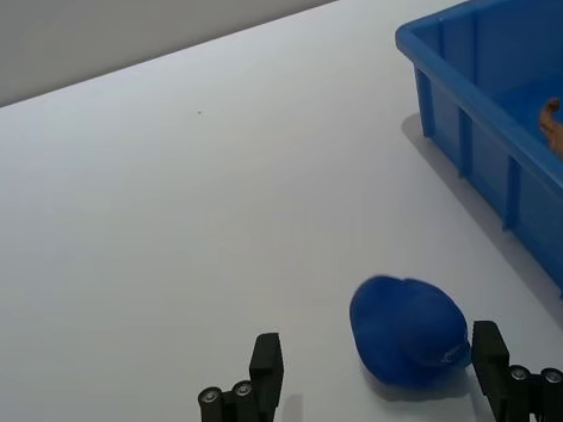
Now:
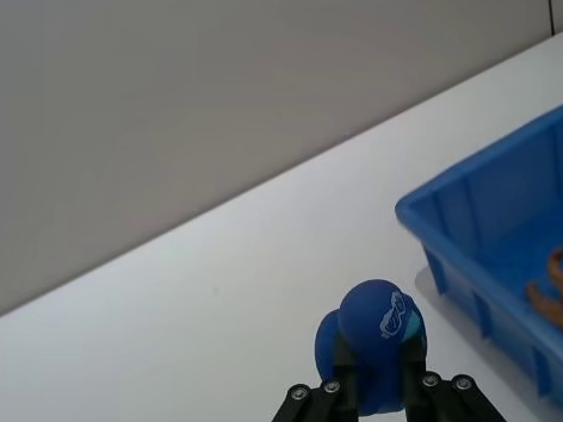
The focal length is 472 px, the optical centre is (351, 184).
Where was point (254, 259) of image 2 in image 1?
[243, 88]
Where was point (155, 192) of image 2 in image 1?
[149, 12]
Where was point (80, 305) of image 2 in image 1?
[61, 110]
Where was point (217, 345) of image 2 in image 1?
[195, 156]
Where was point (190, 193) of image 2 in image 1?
[185, 21]
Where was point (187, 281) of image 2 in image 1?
[172, 101]
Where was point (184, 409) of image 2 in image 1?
[155, 205]
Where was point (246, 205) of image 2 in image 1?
[242, 40]
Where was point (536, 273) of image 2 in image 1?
[526, 127]
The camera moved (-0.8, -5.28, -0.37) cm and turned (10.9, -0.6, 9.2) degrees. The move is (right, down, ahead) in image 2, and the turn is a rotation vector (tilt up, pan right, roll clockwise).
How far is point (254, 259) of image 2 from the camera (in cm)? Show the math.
Match in image 1: (243, 88)
Lens distortion: small
Without the rotation = (243, 88) rotated by (-10.9, 0.6, -9.2) degrees = (243, 196)
Shift in y = 196 - 259 = -63 px
Pixels from centre = 196 - 184 = 12 px
Depth = (focal length × move down - pixels from centre × move ahead) / shift = (472 × (-5.28) - 12 × (-0.37)) / (-63) = (-2492.16 - (-4.44)) / (-63) = -2487.72 / (-63) = 39.5 cm
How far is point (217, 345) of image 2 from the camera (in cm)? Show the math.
Match in image 1: (195, 156)
Lens distortion: small
Without the rotation = (195, 156) rotated by (-10.9, 0.6, -9.2) degrees = (203, 271)
Shift in y = 271 - 345 = -74 px
Pixels from centre = 271 - 184 = 87 px
Depth = (focal length × move down - pixels from centre × move ahead) / shift = (472 × (-5.28) - 87 × (-0.37)) / (-74) = (-2492.16 - (-32.19)) / (-74) = -2459.97 / (-74) = 33.2 cm
